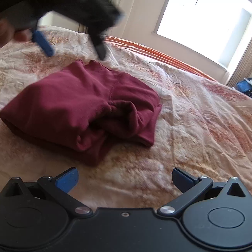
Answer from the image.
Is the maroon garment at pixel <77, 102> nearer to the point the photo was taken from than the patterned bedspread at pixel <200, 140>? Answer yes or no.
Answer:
Yes.
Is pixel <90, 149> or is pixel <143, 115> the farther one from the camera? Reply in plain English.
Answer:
Of pixel <90, 149> and pixel <143, 115>, the camera is farther from pixel <143, 115>.
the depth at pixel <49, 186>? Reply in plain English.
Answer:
Pixel <49, 186> lies at roughly 7.2 cm from the camera.
